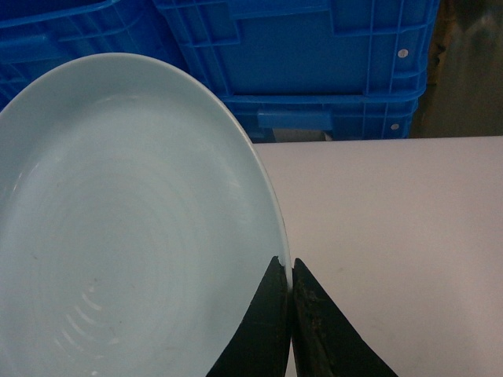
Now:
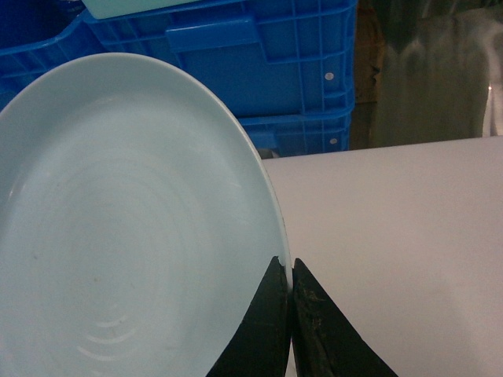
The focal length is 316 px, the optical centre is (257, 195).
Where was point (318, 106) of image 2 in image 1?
[384, 87]
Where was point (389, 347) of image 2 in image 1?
[451, 360]
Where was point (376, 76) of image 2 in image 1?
[440, 55]
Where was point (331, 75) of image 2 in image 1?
[405, 51]
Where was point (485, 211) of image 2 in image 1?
out of view
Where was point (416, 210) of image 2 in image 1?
[489, 210]
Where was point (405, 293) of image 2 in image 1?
[473, 303]
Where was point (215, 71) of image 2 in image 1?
[275, 42]
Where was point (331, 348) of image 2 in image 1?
on the gripper
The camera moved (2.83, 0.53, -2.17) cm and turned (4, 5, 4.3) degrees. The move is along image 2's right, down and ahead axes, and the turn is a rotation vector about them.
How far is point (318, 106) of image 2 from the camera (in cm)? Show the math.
Same point in image 1: (384, 87)
Lens distortion: small
Without the rotation = (384, 87) rotated by (-4, -5, -4.3) degrees = (344, 106)
Parallax in x = 344 − 318 = 26 px
Pixels from centre = 344 − 257 = 87 px
Depth = (focal length × move right − pixels from centre × move ahead) ÷ parallax = (316 × 2.83 − 87 × (-2.17)) ÷ 26 = (894.28 − (-188.79)) ÷ 26 = 1083.07 ÷ 26 = 41.7 cm
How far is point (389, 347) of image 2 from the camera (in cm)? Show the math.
Same point in image 1: (451, 360)
Lens distortion: small
Without the rotation = (451, 360) rotated by (-4, -5, -4.3) degrees = (433, 366)
Parallax in x = 433 − 389 = 44 px
Pixels from centre = 433 − 257 = 176 px
Depth = (focal length × move right − pixels from centre × move ahead) ÷ parallax = (316 × 2.83 − 176 × (-2.17)) ÷ 44 = (894.28 − (-381.92)) ÷ 44 = 1276.2 ÷ 44 = 29.0 cm
